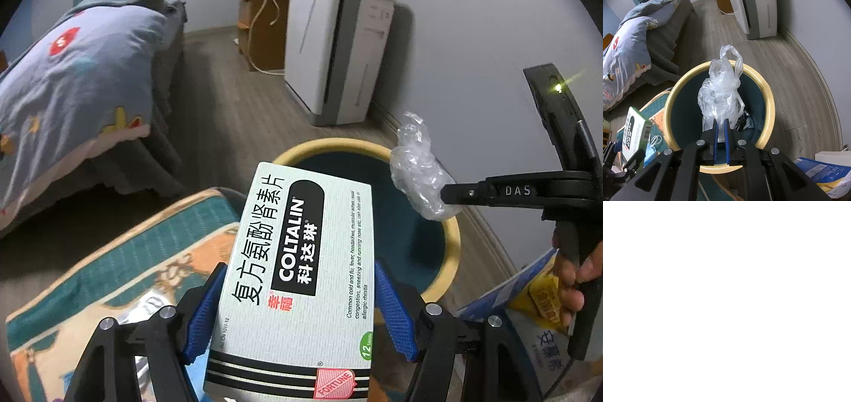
- viewer distance to the yellow-rimmed bin at (771, 105): 0.180 meters.
- depth of the bed at (642, 37): 0.262 meters.
- the spot at (655, 140) camera distance: 0.245 meters.
- measured distance the spot at (770, 23) to the yellow-rimmed bin at (771, 105): 0.623 meters.
- direct distance the bed at (642, 37)–the spot at (655, 140): 0.404 meters.
- depth to the spot at (770, 23): 0.496 meters.
- camera range to the spot at (729, 37): 0.687 meters.
